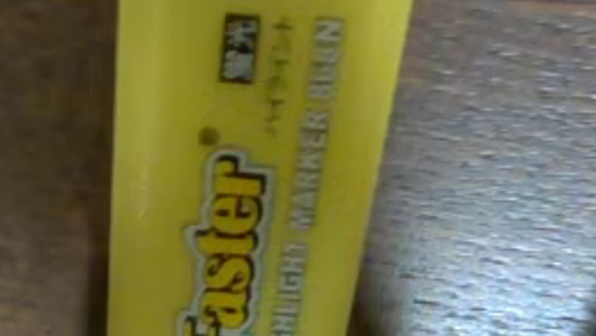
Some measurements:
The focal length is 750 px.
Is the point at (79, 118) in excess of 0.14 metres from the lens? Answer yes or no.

No

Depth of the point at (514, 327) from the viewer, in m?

0.094 metres

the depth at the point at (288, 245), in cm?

7.3 centimetres

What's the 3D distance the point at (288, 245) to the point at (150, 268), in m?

0.014 metres

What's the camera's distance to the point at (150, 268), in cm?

7.2 centimetres

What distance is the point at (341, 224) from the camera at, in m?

0.073 metres

